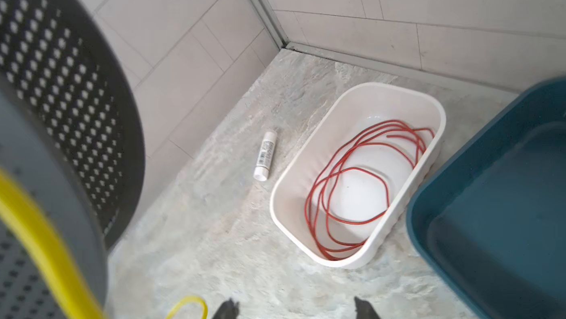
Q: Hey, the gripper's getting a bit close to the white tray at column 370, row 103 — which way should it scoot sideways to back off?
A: left
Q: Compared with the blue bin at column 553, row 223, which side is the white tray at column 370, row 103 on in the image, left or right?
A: left
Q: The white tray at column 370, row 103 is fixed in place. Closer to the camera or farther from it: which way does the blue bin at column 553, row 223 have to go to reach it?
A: farther
